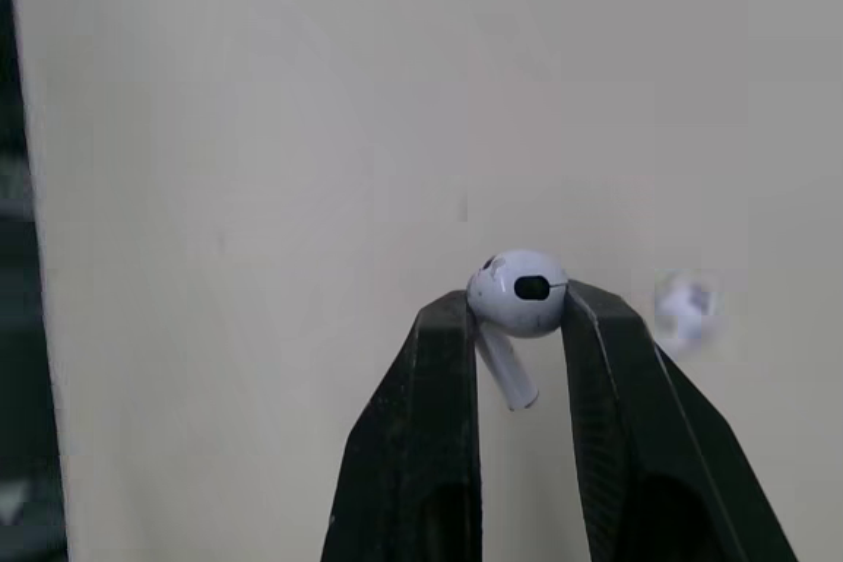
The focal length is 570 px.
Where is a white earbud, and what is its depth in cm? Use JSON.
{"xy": [517, 289], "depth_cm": 9.4}
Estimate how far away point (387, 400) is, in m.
0.070
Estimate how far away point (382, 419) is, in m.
0.068
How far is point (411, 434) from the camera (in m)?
0.065
